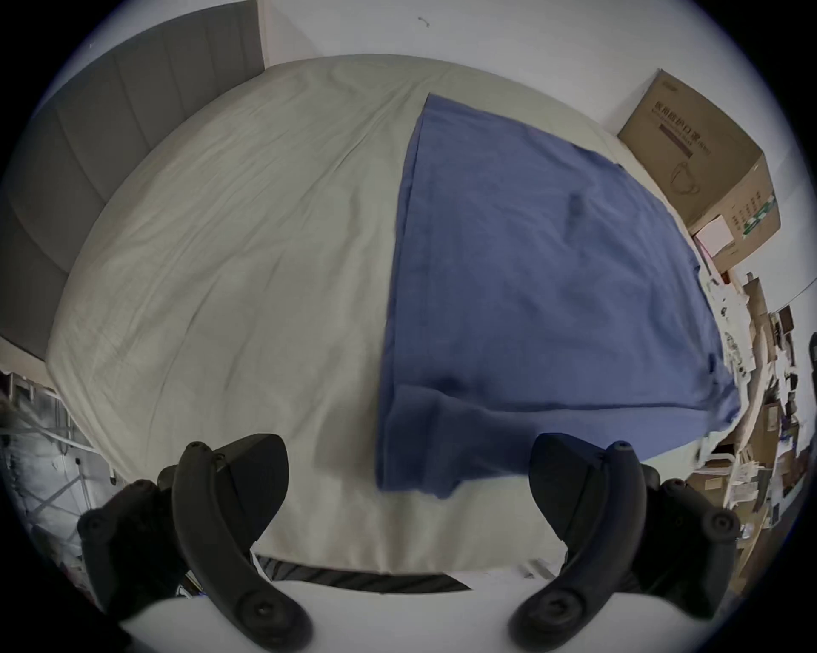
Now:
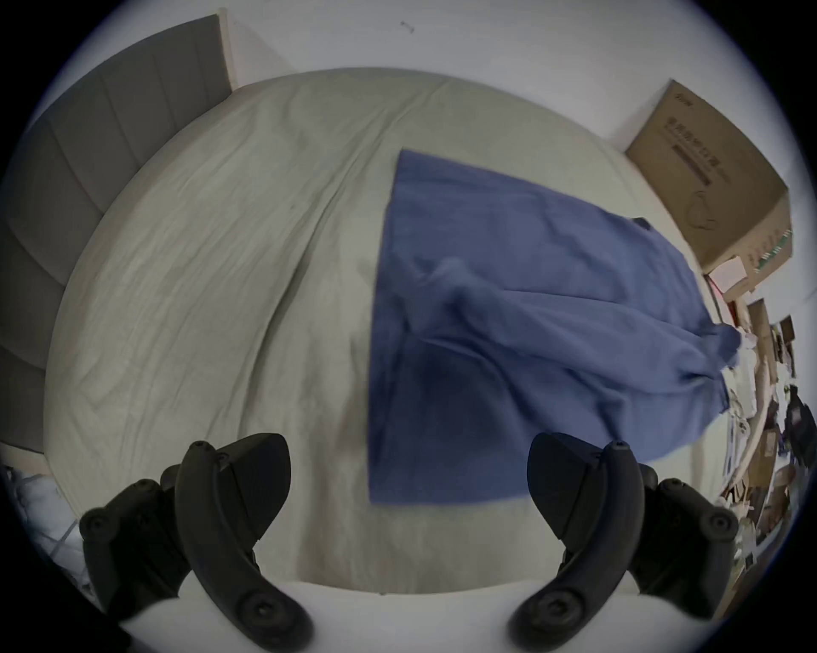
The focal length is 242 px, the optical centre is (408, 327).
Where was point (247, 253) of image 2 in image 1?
[326, 131]
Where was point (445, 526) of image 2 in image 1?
[479, 258]
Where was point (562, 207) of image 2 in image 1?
[543, 139]
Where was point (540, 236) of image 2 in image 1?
[524, 146]
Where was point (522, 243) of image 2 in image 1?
[511, 145]
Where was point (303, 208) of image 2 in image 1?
[364, 116]
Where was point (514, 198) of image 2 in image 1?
[506, 128]
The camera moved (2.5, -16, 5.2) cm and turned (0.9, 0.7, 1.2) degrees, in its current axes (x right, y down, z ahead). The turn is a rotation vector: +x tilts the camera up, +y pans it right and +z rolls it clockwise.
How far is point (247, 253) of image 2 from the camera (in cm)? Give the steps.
Match in image 1: (326, 131)
Lens distortion: too large to triangulate
Depth by eye ~ 15.5 cm
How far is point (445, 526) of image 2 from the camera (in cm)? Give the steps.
Match in image 1: (479, 258)
Lens distortion: too large to triangulate
Depth by eye ~ 10.7 cm
